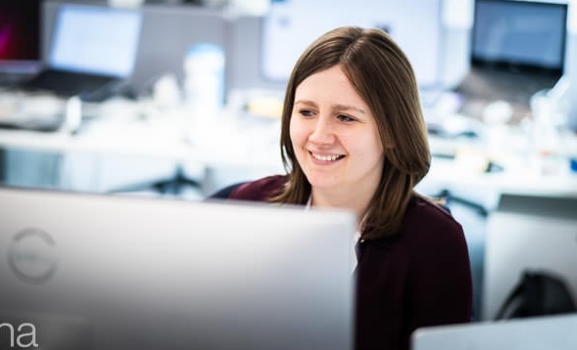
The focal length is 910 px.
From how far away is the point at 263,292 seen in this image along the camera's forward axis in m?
0.76

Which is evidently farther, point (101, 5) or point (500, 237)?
point (101, 5)

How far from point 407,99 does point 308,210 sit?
25.0 inches

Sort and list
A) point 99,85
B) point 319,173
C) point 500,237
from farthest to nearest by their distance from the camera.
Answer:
point 99,85 → point 500,237 → point 319,173

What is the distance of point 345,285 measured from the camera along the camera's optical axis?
2.44 ft

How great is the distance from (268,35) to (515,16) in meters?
0.88

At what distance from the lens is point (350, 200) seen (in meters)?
1.39

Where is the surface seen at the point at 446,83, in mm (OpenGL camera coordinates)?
(573, 333, -3293)

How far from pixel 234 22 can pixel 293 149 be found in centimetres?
197

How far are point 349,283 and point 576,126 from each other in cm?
264

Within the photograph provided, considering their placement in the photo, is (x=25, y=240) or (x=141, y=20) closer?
(x=25, y=240)

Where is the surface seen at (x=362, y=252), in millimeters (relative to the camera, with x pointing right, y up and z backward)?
(106, -111, -1302)

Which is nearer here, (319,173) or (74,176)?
(319,173)

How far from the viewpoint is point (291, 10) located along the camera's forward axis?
325 cm

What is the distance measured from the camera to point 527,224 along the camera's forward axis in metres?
2.78

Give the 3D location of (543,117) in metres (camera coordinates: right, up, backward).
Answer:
(0.83, 0.19, -2.96)

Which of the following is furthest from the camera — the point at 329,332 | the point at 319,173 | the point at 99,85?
the point at 99,85

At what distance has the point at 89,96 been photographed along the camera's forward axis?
11.2 feet

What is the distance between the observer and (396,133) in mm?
1352

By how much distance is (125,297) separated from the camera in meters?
0.77

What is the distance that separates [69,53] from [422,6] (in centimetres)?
135

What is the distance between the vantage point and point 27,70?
3.55 m

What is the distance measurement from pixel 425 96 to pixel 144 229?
103 inches
